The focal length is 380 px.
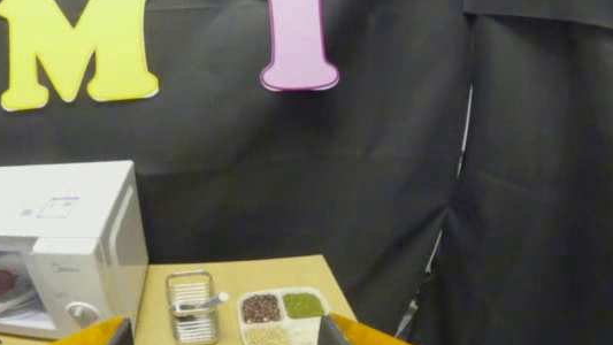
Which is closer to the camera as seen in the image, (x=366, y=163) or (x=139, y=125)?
(x=139, y=125)

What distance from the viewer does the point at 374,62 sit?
0.87 m

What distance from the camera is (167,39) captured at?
0.70m

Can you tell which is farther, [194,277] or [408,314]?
[408,314]

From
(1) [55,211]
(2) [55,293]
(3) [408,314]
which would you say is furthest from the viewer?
(3) [408,314]

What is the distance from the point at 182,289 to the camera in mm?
596

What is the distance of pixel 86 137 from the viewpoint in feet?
2.30

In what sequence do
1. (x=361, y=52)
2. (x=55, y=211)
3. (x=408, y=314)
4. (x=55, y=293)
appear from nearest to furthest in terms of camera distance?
(x=55, y=293), (x=55, y=211), (x=361, y=52), (x=408, y=314)

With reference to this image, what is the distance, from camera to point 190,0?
0.69 metres

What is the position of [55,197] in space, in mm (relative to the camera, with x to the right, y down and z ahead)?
(-378, 42, 467)

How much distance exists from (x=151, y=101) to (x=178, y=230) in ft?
1.18

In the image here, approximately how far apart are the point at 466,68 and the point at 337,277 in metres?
0.78

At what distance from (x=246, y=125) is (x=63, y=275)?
1.816ft

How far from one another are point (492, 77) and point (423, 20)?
24.8 centimetres

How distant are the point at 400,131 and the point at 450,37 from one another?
0.34 metres

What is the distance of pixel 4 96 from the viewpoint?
0.60m

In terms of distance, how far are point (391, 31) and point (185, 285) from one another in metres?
0.81

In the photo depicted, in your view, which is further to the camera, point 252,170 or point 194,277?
point 252,170

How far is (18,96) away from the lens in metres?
0.61

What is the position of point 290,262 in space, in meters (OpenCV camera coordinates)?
(-0.030, 0.230, 0.812)

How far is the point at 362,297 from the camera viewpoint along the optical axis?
114.8cm

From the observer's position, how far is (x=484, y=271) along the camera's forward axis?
0.95m

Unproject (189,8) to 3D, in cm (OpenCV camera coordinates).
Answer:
(-23.2, -40.8, 69.7)
